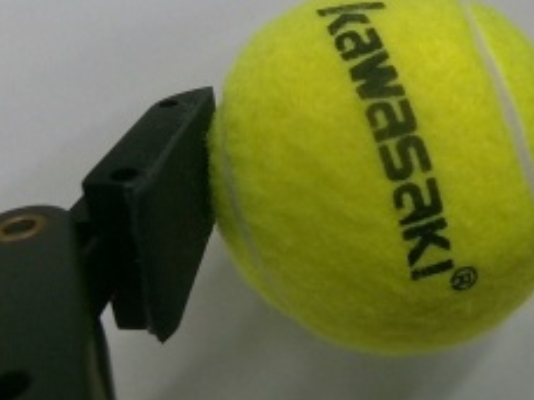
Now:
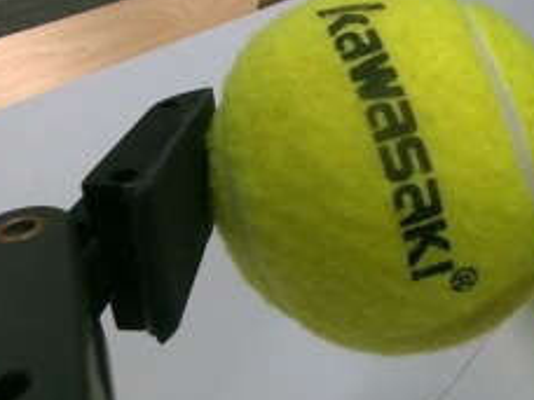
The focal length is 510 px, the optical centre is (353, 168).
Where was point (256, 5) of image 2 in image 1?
out of view
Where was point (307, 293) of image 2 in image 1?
on the gripper
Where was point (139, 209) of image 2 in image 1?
on the gripper
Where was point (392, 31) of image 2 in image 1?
moved
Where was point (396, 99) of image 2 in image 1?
moved
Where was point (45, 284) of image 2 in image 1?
on the gripper
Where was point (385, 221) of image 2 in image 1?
moved
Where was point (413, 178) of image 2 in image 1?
moved
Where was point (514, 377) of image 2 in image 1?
out of view
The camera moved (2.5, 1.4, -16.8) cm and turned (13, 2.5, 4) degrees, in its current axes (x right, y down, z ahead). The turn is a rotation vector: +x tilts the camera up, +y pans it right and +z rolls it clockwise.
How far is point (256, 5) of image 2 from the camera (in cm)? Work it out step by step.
Same point in image 1: out of view, so can't triangulate
Estimated depth ≈ 48.3 cm
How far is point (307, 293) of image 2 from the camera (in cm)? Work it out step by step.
Same point in image 1: it moves with the camera, so can't triangulate
Estimated depth ≈ 6.7 cm
